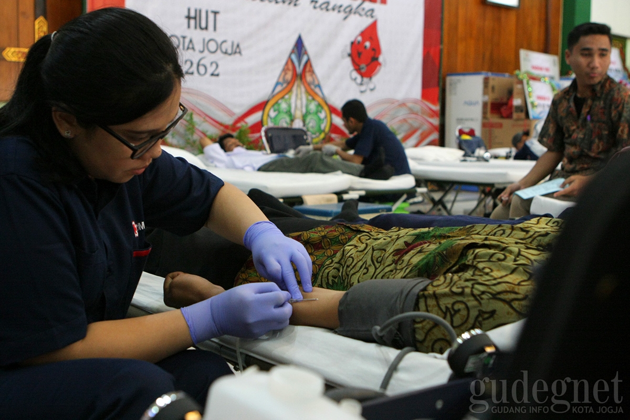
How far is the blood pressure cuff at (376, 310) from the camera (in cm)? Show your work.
Endpoints: (335, 330), (430, 281)
True size ≈ 21.1 cm
Size in pixels = √((430 - 335)² + (330 - 281)²) = 107 px
Focal length ≈ 570 px
Depth = focal length × true size / size in pixels = 570 × 21.1 / 107 = 112.4 cm
